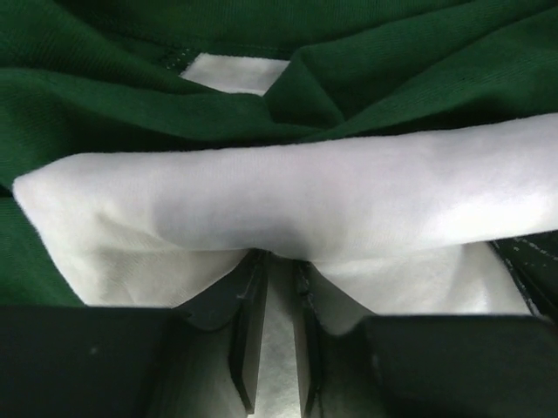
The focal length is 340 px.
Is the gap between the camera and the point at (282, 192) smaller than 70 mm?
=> nope
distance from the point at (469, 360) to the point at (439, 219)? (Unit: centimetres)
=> 8.5 cm
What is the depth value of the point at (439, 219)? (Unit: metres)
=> 0.109 m
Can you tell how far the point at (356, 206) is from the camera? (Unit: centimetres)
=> 10.8 cm
